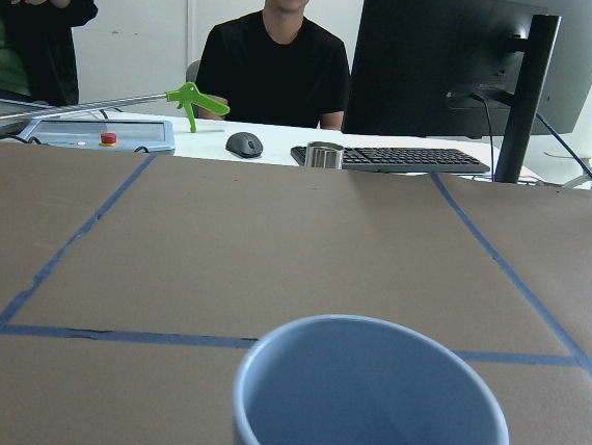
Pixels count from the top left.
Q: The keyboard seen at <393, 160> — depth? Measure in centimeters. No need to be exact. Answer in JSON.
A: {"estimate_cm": 107}
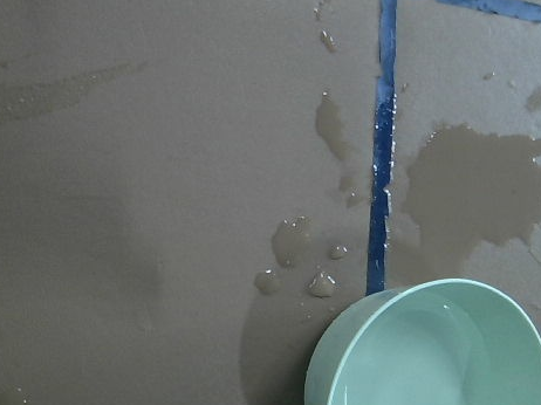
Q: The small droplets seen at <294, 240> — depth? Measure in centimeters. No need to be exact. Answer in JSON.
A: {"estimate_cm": 26}
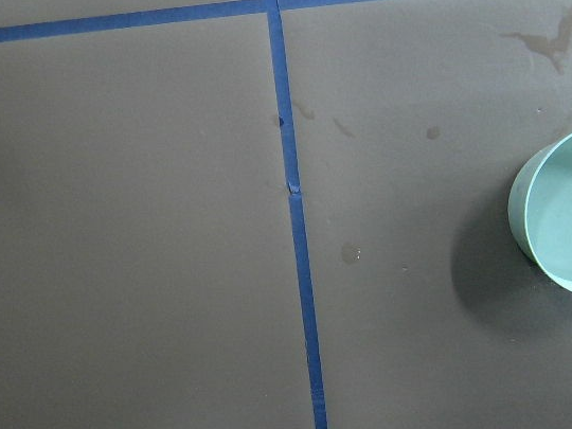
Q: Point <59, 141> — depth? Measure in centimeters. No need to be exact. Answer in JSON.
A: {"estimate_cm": 35}
